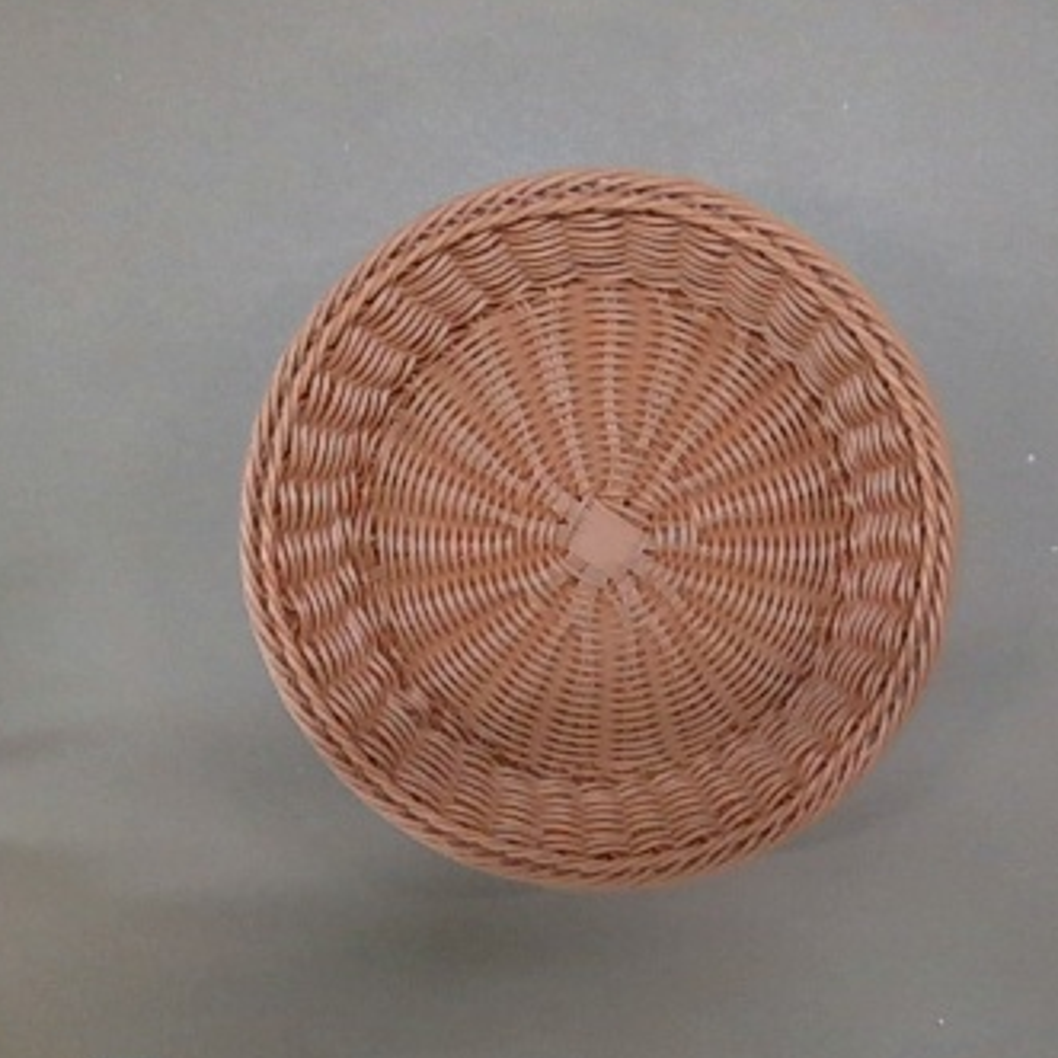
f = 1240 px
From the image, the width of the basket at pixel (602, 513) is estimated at 28.7 centimeters.
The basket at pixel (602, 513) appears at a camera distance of 54.7 centimeters.
